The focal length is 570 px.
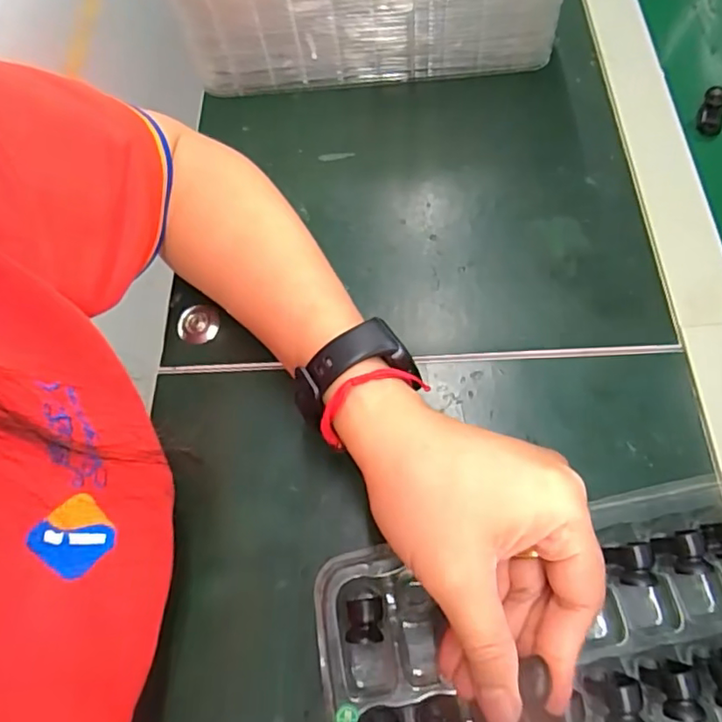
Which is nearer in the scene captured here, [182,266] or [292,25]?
[182,266]

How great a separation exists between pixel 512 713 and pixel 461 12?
15.38 inches

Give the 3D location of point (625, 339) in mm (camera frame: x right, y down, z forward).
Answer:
(153, -13, 323)

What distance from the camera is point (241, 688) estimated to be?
0.926ft

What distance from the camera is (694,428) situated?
30.3cm

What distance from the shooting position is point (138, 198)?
0.27 metres

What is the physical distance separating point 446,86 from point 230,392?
0.27m

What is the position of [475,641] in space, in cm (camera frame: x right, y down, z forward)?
(4.2, 10.0, 21.4)

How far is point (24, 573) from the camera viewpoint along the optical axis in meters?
0.18

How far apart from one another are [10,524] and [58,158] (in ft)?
0.47

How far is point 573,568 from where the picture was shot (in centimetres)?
21.3

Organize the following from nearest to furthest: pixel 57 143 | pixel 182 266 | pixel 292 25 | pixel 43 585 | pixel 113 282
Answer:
pixel 43 585 → pixel 57 143 → pixel 113 282 → pixel 182 266 → pixel 292 25

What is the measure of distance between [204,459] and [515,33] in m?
0.35

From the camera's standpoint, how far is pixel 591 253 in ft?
1.14

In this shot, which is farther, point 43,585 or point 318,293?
point 318,293

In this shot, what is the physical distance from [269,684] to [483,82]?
15.73 inches

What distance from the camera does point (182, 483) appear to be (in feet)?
1.04

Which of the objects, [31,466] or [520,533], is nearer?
[31,466]

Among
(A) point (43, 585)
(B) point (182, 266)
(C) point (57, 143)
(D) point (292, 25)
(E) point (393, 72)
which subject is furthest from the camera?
(E) point (393, 72)

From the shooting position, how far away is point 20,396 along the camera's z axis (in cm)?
18.9

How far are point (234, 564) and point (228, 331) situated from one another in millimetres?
128

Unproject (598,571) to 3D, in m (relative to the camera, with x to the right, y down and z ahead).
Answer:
(0.087, 0.076, 0.213)

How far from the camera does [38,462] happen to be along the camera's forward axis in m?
0.19
